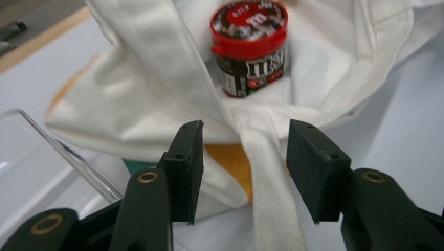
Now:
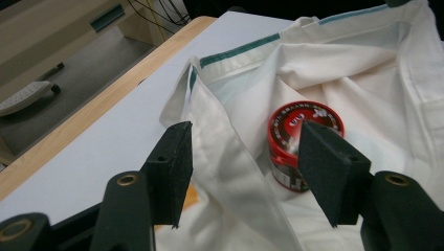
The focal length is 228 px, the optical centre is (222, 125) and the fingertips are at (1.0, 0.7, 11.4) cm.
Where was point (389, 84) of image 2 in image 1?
out of view
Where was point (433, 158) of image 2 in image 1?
[374, 54]
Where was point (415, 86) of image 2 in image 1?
out of view
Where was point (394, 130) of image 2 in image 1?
[342, 35]
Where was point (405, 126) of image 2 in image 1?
[352, 26]
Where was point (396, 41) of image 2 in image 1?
out of view
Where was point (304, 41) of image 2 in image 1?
out of view
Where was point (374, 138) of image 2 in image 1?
[323, 46]
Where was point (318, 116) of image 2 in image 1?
[263, 8]
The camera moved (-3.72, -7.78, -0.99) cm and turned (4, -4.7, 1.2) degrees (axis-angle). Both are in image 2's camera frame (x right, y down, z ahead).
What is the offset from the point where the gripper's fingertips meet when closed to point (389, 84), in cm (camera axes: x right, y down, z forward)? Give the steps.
In image 1: out of view, so can't triangulate
Estimated depth ≈ 25.3 cm
Right of the camera ≈ 18.7 cm
Down from the camera ≈ -4.7 cm
Offset = (right, down, depth) - fingertips = (18.7, -4.7, 25.3) - (1.0, 0.7, 11.4) = (17.7, -5.4, 13.9) cm
Would closing now pinch that exact spot? no
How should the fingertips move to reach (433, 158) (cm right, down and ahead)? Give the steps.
In image 1: (374, 54)
Lens distortion: small
Without the rotation = (374, 54) rotated by (-4, 4.7, -1.2) degrees = (398, 64)
Disparity in y = 64 - 158 = -94 px
Pixels from centre = 64 - 125 = -61 px
Depth = (focal length × move down - pixels from centre × move ahead) / disparity = (228 × (-7.78) - (-61) × (-0.99)) / (-94) = (-1773.84 - 60.39) / (-94) = -1834.23 / (-94) = 19.5 cm
Right of the camera ≈ 18.2 cm
Down from the camera ≈ 2.8 cm
Offset = (right, down, depth) - fingertips = (18.2, 2.8, 19.5) - (1.0, 0.7, 11.4) = (17.2, 2.1, 8.1) cm
Would closing now pinch that exact spot? no
